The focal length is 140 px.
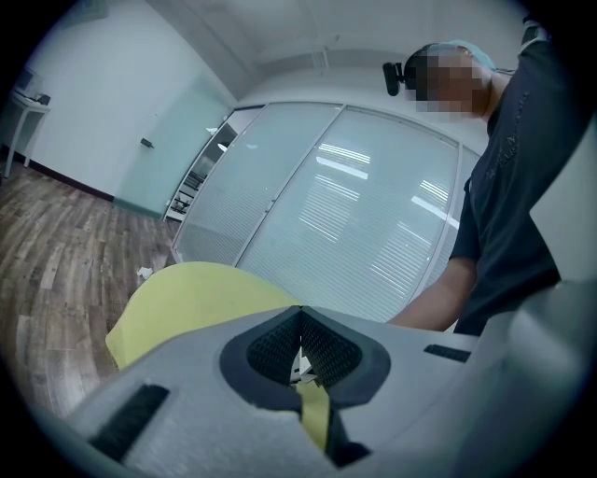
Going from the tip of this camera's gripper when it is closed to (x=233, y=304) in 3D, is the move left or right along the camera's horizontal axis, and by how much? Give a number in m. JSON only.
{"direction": "left", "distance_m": 0.237}

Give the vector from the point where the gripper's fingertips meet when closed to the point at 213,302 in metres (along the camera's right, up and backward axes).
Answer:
(-0.285, -0.155, -0.282)

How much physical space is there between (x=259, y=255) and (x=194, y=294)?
2.055 feet

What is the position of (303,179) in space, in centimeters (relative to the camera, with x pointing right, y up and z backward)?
(3.6, 43.3, -100.5)

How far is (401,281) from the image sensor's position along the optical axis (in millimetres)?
669

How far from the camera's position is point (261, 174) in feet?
3.783

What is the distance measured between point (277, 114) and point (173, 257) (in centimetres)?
211.6

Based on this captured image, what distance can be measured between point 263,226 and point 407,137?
1.341 meters

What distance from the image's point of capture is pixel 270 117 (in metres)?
1.364

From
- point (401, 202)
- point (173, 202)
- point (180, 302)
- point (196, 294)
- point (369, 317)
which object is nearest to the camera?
point (180, 302)

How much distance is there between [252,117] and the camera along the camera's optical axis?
1792 millimetres

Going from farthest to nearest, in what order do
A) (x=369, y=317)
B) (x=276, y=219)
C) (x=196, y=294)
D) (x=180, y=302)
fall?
(x=276, y=219) > (x=369, y=317) > (x=196, y=294) > (x=180, y=302)

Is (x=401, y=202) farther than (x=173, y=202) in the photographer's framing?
No

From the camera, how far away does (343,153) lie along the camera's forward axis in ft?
3.116

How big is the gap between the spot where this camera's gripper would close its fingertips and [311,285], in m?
0.761

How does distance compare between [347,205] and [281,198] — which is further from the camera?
[281,198]

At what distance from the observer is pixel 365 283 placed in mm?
735

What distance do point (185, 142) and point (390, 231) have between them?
2826 millimetres

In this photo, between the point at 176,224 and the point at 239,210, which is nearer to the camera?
the point at 239,210

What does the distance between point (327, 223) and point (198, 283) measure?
0.749 metres

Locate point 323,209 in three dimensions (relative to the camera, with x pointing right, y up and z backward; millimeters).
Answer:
(161, 185, -909)

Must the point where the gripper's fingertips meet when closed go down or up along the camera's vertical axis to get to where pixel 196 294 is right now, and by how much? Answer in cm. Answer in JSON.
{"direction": "down", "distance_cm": 12.5}

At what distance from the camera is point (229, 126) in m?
2.116

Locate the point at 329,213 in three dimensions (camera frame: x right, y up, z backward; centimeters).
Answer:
(20.0, 15.8, -89.0)

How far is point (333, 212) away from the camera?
88.3cm

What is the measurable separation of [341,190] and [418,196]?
0.507 metres

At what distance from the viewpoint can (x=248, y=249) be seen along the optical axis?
1026 millimetres
